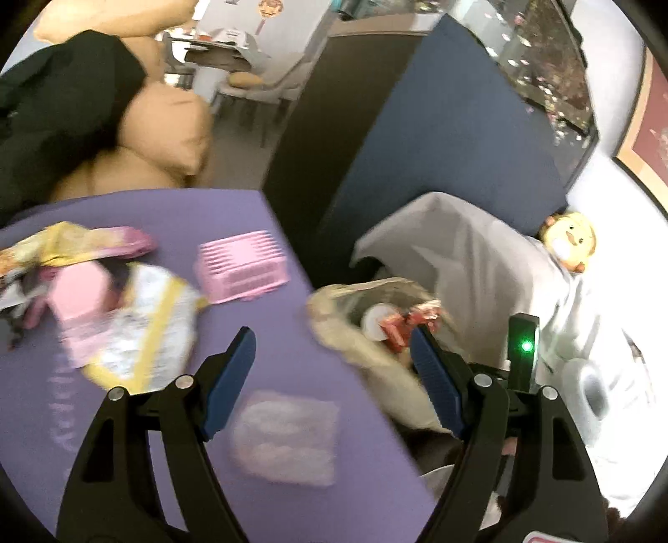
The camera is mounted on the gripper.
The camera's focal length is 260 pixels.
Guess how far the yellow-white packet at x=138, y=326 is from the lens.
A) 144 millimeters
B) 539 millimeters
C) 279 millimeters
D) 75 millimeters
A)
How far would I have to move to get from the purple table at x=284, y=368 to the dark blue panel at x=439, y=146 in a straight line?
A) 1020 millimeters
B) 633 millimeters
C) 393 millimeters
C)
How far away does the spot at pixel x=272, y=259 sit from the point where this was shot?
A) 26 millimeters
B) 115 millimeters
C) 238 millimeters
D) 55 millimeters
C)
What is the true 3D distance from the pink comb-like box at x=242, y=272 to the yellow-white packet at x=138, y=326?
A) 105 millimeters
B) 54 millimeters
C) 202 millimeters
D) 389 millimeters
A)
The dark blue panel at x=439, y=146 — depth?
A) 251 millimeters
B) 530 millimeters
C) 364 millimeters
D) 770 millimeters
C)
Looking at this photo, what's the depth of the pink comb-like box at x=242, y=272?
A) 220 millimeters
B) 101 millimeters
A)
